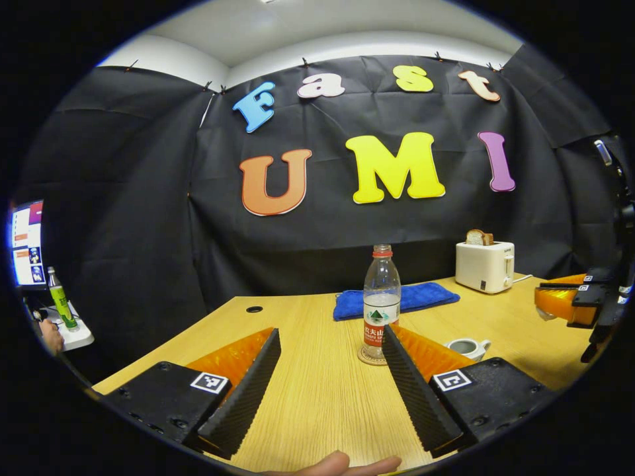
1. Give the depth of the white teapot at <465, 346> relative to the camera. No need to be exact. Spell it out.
two hundred eight millimetres
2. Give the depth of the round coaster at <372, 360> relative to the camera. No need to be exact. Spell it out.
two hundred eighty-one millimetres
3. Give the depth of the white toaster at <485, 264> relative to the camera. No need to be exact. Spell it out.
four hundred fifty-three millimetres
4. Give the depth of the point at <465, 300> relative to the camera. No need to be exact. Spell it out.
four hundred forty-seven millimetres
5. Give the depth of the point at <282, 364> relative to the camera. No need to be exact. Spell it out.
two hundred ninety-eight millimetres
